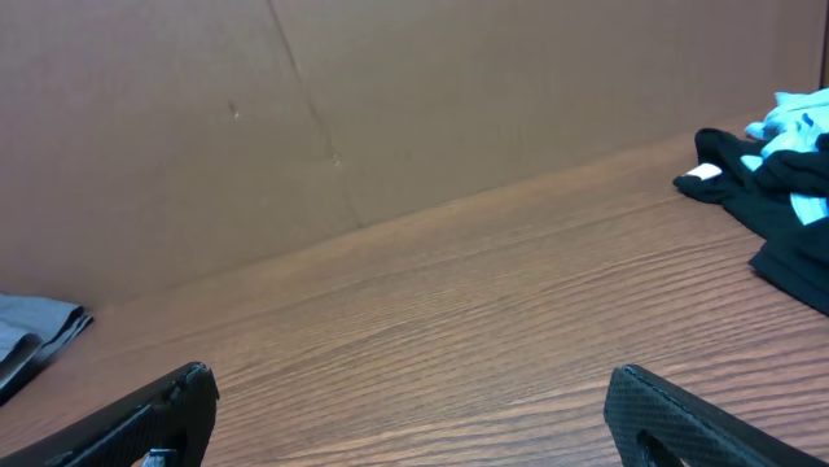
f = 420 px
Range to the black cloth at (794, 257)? The black cloth at (794, 257) sits about 31.1 centimetres away.
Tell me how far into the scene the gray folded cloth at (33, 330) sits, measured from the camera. Close to 58.5 centimetres.
